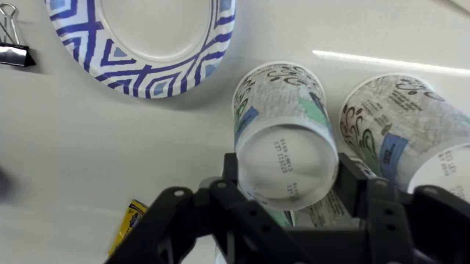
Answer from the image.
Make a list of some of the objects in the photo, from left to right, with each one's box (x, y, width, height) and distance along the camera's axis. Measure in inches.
1. black binder clip: [0, 3, 36, 64], 10.0 in
2. blue patterned paper plate: [45, 0, 190, 98], 9.6 in

